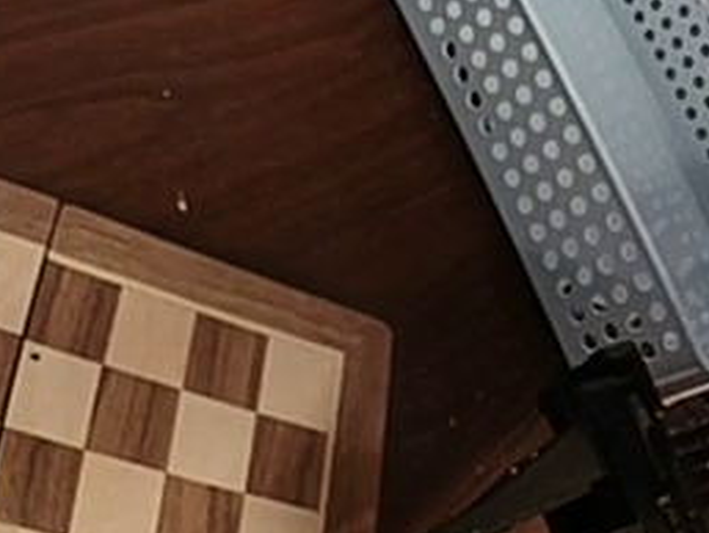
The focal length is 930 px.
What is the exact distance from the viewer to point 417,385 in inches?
16.02

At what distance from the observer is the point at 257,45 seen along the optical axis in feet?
1.42

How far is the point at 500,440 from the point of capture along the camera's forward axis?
0.42 m

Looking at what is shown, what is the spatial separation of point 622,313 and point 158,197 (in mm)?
214

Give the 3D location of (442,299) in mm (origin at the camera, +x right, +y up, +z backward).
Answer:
(41, -15, -433)

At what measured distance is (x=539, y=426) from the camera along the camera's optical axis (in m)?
0.43

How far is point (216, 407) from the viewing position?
32.4cm

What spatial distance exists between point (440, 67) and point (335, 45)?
0.06 metres

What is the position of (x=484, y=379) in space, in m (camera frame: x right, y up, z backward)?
(0.060, -0.053, -0.428)

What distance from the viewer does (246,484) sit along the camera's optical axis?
32.0 centimetres

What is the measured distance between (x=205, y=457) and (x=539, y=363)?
198 mm

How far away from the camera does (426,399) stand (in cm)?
40.7

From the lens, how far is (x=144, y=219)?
36.6 cm

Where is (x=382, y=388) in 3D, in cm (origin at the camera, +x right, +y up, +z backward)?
(1.1, -4.8, -36.6)

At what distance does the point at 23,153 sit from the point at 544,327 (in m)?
0.26

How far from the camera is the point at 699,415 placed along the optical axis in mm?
226
